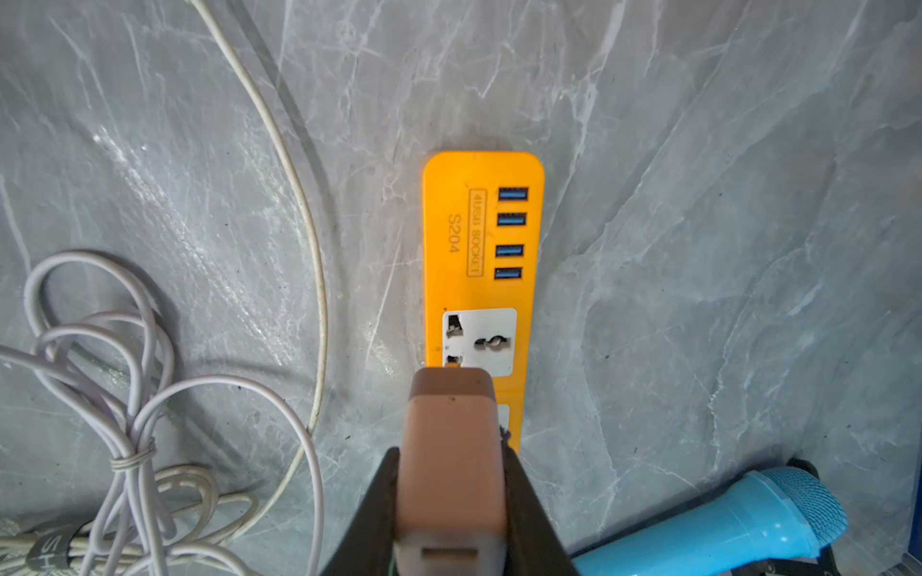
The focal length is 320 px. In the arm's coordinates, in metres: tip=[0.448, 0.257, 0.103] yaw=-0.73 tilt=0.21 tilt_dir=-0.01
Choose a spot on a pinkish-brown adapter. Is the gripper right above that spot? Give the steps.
Pinkish-brown adapter: at (449, 438)
Spot straight below the gripper: (453, 465)
Gap right in the image ≈ -0.002 m
Gap up in the image ≈ 0.014 m
Image right, in the arm's axes = (cos(yaw), sin(yaw)) = (cos(-0.73), sin(-0.73)) = (0.745, -0.667)
Image up, in the arm's axes = (-sin(yaw), cos(yaw)) = (0.667, 0.745)
Move = gap right · image right + gap up · image up = -0.002 · (0.745, -0.667) + 0.014 · (0.667, 0.745) = (0.008, 0.012) m
Target = tip + move = (0.448, 0.257) + (0.008, 0.012) = (0.456, 0.269) m
Distance to move = √(0.008² + 0.012²) = 0.014 m
Lined up (within 0.02 m)? 0.014 < 0.02, so yes
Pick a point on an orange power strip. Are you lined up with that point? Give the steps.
Orange power strip: at (464, 224)
Spot straight below the gripper: (453, 465)
Gap right in the image ≈ 0.012 m
Gap up in the image ≈ 0.057 m
Image right, in the arm's axes = (cos(yaw), sin(yaw)) = (cos(-0.73), sin(-0.73)) = (0.745, -0.667)
Image up, in the arm's axes = (-sin(yaw), cos(yaw)) = (0.667, 0.745)
Move = gap right · image right + gap up · image up = 0.012 · (0.745, -0.667) + 0.057 · (0.667, 0.745) = (0.047, 0.034) m
Target = tip + move = (0.448, 0.257) + (0.047, 0.034) = (0.495, 0.291) m
Distance to move = √(0.047² + 0.034²) = 0.058 m
Lined up (within 0.02 m)? 0.058 ≥ 0.02, so no
